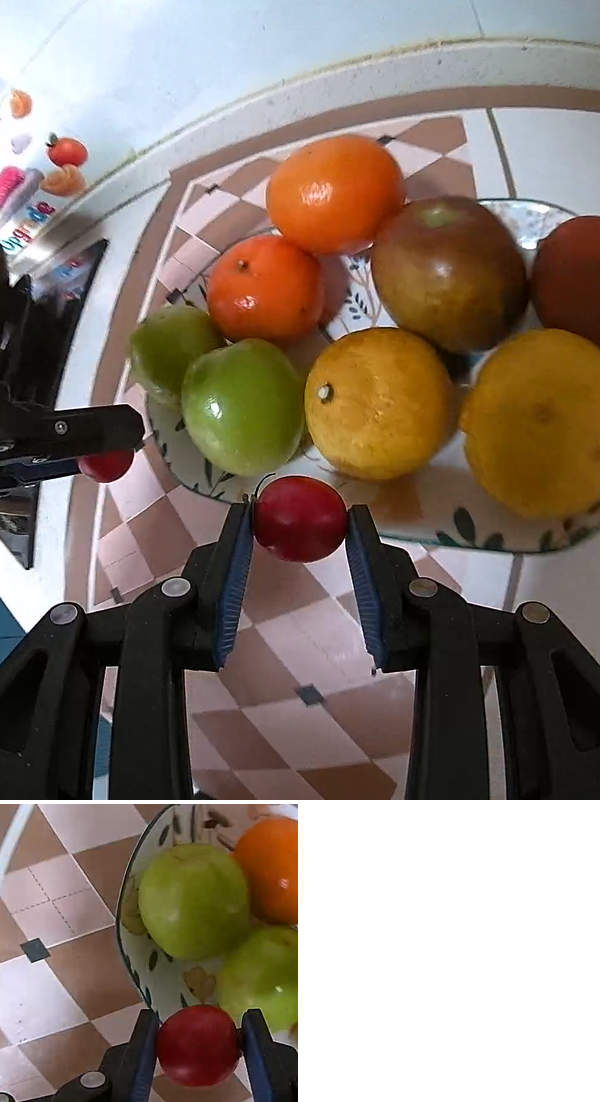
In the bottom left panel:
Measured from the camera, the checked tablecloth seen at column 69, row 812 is 18 cm away.
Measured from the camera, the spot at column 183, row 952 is 15 cm away.
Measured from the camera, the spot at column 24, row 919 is 18 cm away.
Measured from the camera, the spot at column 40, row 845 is 18 cm away.
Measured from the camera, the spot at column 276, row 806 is 17 cm away.
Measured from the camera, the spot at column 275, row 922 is 16 cm away.
